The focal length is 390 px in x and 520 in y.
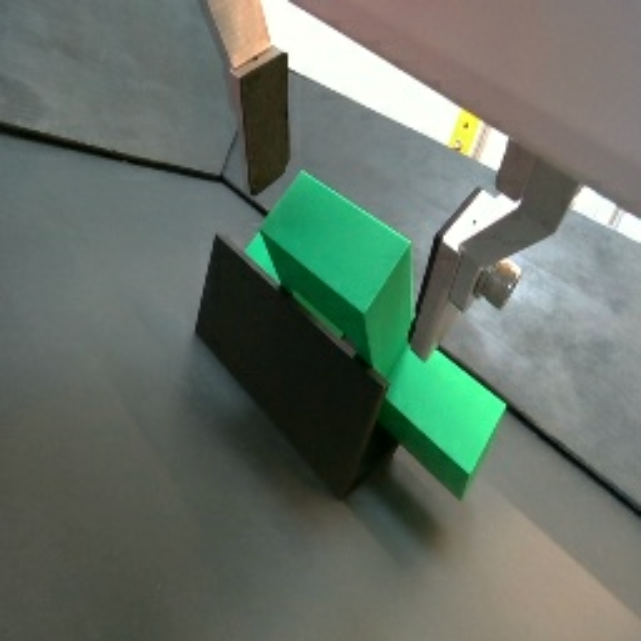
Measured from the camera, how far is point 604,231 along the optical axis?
15.90 inches

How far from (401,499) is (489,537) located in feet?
0.17

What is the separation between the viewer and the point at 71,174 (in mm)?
352

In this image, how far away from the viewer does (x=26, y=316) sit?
18.8 centimetres

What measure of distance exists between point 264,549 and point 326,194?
0.369 ft

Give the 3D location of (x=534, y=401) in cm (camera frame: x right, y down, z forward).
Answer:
(19.7, 5.2, 34.5)

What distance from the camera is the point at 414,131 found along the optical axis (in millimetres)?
516

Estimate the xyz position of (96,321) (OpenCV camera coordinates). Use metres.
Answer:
(-0.115, -0.001, 0.207)

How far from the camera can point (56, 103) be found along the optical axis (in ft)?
1.27

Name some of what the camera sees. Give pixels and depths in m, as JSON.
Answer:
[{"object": "black fixture", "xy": [271, 379], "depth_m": 0.203}]

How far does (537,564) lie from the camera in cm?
20.5

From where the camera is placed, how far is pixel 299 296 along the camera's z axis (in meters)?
0.20

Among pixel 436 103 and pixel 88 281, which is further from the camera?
pixel 436 103

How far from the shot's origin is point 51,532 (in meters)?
0.12

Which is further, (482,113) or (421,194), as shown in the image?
(421,194)

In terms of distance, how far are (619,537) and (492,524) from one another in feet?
0.40

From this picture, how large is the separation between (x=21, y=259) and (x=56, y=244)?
0.03m

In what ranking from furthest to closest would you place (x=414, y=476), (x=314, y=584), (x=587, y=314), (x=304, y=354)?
(x=587, y=314), (x=414, y=476), (x=304, y=354), (x=314, y=584)
